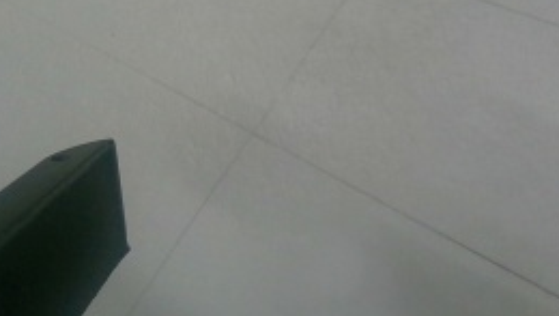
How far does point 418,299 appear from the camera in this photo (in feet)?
0.480

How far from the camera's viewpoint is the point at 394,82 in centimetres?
17.4

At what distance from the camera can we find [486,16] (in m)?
0.175

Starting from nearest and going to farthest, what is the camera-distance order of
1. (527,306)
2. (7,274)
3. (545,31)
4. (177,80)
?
(7,274)
(527,306)
(545,31)
(177,80)

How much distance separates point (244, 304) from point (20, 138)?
12.3 centimetres

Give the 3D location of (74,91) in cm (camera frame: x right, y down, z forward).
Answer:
(-8.9, -2.9, 20.7)

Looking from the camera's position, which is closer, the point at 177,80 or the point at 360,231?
the point at 360,231

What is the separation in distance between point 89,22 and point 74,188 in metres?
0.168

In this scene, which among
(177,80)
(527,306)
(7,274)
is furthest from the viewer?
(177,80)

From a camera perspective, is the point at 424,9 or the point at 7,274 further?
the point at 424,9

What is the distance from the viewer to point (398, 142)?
0.165 meters

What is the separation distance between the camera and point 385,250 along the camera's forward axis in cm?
15.4

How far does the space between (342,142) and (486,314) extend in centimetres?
7.2

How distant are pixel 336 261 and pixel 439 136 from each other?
5.7 centimetres

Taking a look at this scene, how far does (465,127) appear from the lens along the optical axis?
0.530 feet

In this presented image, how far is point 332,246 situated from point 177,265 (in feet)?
0.180

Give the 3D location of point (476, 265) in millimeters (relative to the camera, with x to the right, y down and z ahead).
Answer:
(62, 34, 146)

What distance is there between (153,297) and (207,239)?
26mm

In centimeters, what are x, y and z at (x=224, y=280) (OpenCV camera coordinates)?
(-1.8, 4.1, 16.3)

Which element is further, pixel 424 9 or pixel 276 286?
pixel 424 9

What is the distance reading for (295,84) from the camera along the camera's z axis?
183mm

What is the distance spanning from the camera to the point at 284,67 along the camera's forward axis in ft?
0.613

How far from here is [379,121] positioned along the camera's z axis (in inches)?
6.69
